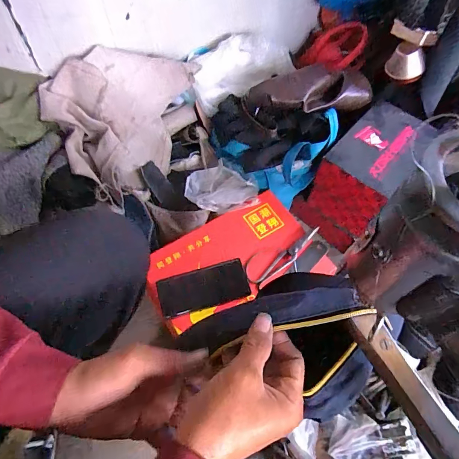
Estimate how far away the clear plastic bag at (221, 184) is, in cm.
66.3
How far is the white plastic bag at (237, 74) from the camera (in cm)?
69.1
